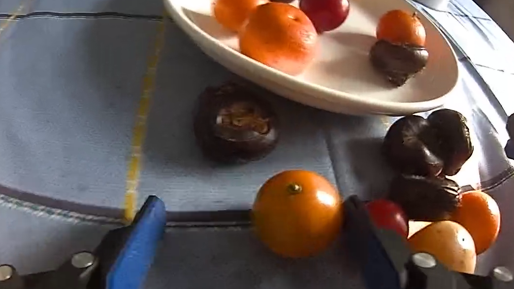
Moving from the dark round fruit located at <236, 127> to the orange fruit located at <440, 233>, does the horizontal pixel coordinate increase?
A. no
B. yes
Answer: B
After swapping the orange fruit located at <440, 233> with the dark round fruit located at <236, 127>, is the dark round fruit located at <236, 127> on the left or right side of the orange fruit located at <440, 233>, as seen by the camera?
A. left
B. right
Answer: B
